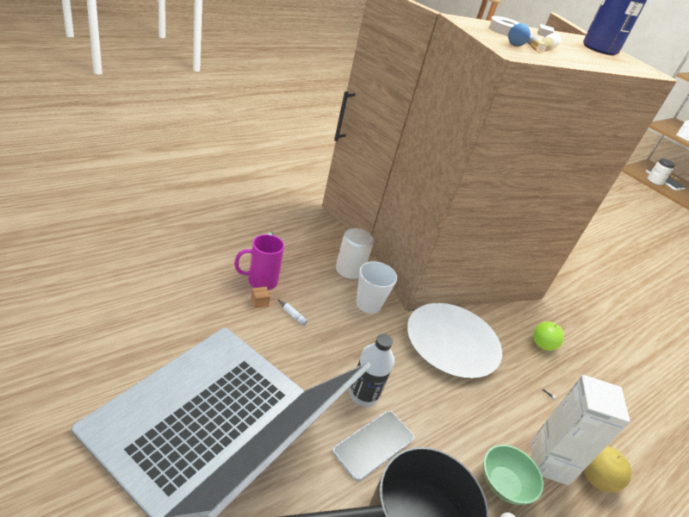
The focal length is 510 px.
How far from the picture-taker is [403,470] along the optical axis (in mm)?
866

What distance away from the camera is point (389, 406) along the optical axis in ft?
3.287

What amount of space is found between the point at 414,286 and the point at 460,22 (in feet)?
1.843

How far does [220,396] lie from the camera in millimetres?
924

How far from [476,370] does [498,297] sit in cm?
27.2

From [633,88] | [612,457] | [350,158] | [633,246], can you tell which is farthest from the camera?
[633,246]

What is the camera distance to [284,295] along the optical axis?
3.869 ft

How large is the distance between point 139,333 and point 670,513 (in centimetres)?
106.7

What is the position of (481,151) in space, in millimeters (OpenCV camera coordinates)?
(261, -204, 970)

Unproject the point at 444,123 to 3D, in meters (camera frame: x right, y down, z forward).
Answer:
(0.204, -0.274, 1.035)

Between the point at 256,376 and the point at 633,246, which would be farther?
the point at 633,246

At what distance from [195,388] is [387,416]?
14.26 inches

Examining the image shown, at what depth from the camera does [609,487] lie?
3.004ft

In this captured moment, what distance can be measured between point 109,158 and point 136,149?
3.58 inches

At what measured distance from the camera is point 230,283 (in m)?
1.175

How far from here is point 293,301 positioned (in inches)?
46.15

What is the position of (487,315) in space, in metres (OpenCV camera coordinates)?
(0.359, 0.143, 1.276)

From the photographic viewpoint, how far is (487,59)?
0.903 meters

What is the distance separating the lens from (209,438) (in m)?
0.859

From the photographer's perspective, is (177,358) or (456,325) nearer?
(177,358)

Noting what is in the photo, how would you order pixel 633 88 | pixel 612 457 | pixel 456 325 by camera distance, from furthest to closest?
pixel 456 325 > pixel 633 88 > pixel 612 457

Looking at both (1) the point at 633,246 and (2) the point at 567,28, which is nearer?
(2) the point at 567,28

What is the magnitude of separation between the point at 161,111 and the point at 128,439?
125.3 cm
